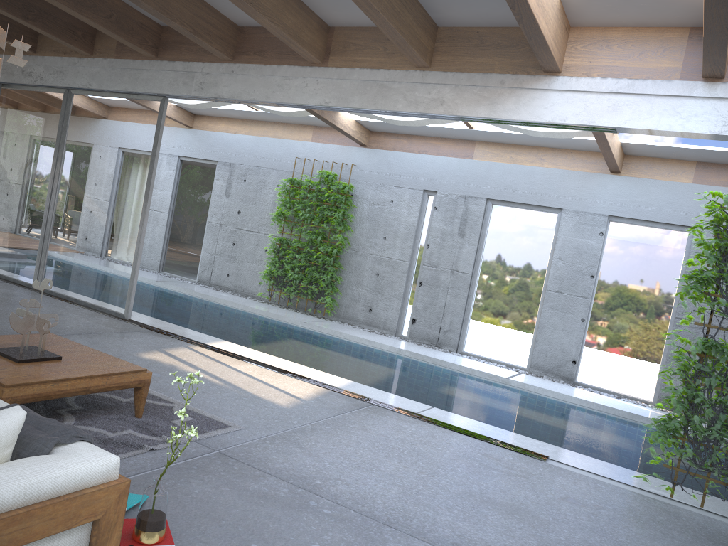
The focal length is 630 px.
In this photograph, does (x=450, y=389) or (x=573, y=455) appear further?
(x=450, y=389)

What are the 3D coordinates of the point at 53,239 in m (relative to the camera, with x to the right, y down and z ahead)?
(-4.15, -0.45, 8.42)

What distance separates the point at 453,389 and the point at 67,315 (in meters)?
4.60

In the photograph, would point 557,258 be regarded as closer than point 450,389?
No

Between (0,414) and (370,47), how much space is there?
4.84m

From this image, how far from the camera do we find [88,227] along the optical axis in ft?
26.6

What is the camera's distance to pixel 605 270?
9040mm

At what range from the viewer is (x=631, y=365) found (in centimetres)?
882

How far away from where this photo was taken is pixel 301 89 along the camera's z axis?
21.0 feet

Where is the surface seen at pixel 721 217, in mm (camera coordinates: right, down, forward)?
(2583, -398, 4549)

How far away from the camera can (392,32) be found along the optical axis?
201 inches

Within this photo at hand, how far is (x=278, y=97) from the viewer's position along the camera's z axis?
6553 millimetres

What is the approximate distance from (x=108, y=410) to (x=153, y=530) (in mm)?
1937

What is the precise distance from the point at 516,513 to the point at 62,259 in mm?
6804

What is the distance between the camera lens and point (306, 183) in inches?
439

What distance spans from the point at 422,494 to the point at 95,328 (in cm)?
450

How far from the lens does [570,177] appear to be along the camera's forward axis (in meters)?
9.26

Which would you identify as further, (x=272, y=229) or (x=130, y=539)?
(x=272, y=229)

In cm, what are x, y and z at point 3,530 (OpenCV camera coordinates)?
(-115, 82, 200)

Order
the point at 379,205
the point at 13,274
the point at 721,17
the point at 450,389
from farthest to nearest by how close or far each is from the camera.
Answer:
the point at 379,205
the point at 13,274
the point at 450,389
the point at 721,17

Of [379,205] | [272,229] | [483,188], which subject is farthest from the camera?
[272,229]

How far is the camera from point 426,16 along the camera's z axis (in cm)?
546

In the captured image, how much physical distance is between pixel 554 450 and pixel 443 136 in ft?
19.9
